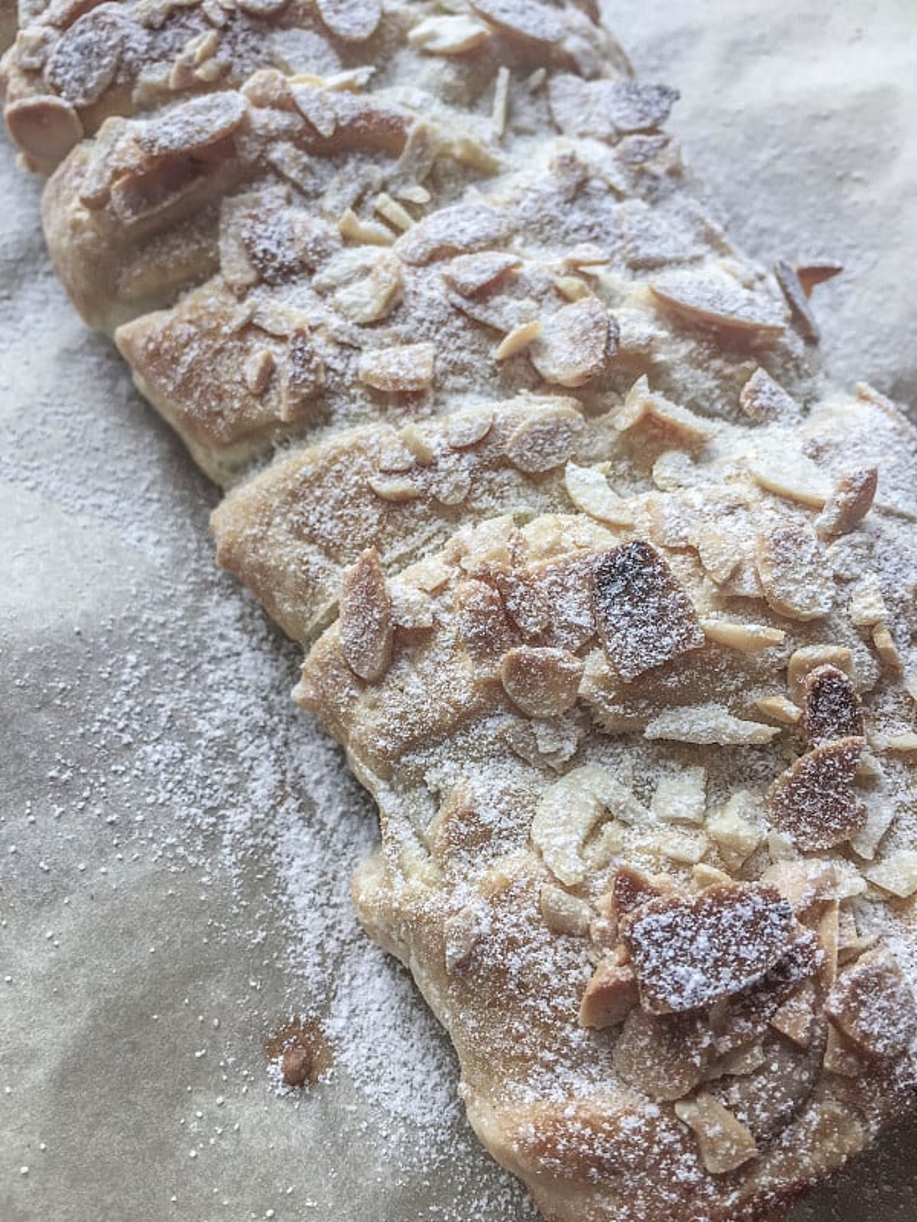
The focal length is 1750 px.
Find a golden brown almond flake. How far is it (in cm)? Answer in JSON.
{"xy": [706, 944], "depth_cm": 18.8}
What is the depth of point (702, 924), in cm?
18.9
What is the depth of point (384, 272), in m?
0.234
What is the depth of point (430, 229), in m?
0.238
